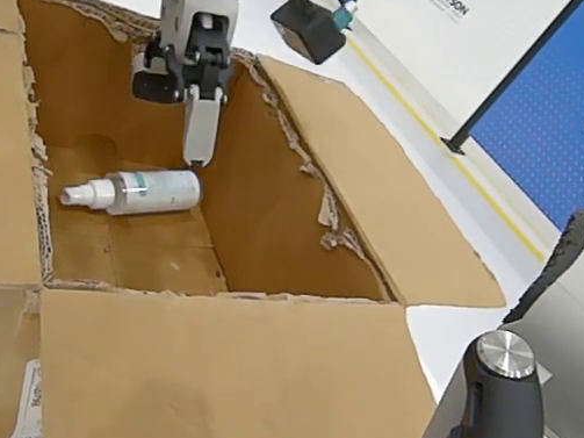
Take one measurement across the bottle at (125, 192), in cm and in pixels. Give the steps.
Actual size: about 12.8 cm
Endpoints: (60, 194), (200, 191)
Size in the image = sqrt((200 - 60)^2 + (194 - 191)^2) = 140 px
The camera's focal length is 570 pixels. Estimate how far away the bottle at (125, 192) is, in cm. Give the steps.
Depth = focal length * actual size / size in the image = 570 * 12.8 / 140 = 52.1 cm
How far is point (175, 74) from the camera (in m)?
0.395
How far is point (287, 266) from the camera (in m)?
0.468
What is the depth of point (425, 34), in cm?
366.2
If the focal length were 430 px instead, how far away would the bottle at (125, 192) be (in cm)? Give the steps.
Depth = focal length * actual size / size in the image = 430 * 12.8 / 140 = 39.3 cm
